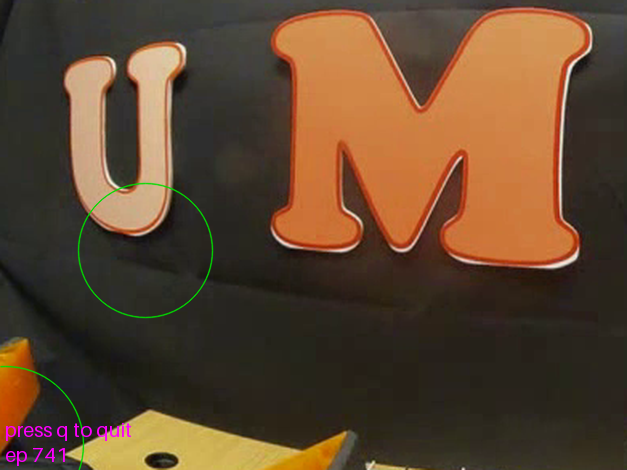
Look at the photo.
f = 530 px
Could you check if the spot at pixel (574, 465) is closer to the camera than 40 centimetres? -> No.
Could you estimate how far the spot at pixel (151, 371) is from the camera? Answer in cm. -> About 84.4 centimetres.
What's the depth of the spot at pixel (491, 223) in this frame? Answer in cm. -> About 51.1 centimetres.
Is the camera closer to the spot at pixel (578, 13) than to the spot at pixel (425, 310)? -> Yes.
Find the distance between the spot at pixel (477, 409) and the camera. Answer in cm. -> About 60.3 centimetres.
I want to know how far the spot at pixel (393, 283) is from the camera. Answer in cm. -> About 58.7 centimetres.
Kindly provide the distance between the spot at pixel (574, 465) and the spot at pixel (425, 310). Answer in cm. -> About 34.1 centimetres.
